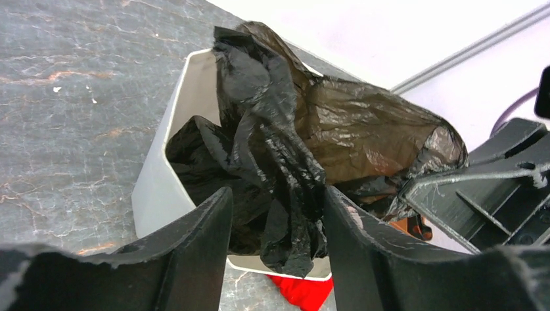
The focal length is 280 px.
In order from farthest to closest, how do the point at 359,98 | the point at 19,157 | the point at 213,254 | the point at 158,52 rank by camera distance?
the point at 158,52, the point at 19,157, the point at 359,98, the point at 213,254

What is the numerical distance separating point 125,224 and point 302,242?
0.357 m

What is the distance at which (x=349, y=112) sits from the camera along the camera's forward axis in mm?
174

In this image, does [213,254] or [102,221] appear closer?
[213,254]

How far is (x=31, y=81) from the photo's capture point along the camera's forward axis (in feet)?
1.310

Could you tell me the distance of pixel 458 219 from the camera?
178mm

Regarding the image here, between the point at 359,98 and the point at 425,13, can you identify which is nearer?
the point at 359,98

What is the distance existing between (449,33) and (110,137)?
89.4 centimetres

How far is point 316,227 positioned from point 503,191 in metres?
0.134

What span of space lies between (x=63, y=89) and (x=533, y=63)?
1.042 meters

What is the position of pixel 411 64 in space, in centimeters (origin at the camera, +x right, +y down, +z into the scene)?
(44.5, -29.7, 91.1)

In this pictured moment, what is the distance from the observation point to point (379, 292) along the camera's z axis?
6.1 cm

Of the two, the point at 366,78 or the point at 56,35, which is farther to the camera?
the point at 366,78

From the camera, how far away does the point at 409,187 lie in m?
0.164

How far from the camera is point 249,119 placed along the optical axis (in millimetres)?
141

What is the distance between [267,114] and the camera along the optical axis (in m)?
0.138

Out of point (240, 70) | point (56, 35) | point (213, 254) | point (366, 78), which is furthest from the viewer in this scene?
point (366, 78)

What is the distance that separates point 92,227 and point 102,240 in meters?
0.022

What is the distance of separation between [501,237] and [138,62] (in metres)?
0.548

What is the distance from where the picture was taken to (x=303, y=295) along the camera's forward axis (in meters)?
0.505

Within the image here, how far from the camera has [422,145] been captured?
0.174 meters

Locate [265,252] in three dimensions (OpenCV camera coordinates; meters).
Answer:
(-0.005, 0.050, 0.147)

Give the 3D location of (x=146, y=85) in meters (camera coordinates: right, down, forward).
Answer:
(-0.223, -0.121, 0.496)
